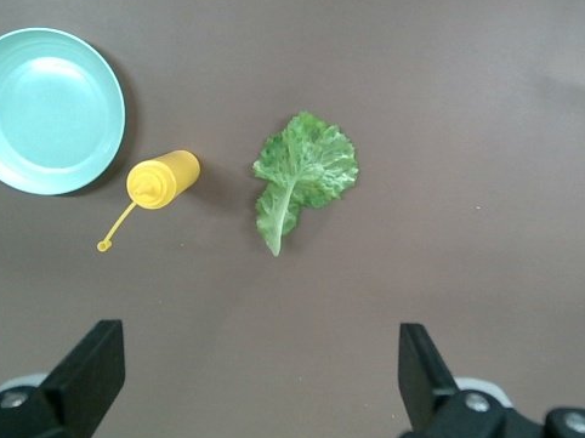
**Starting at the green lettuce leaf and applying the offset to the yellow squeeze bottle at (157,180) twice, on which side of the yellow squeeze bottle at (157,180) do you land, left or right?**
left

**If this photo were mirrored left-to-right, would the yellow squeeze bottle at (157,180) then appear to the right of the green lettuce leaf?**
yes

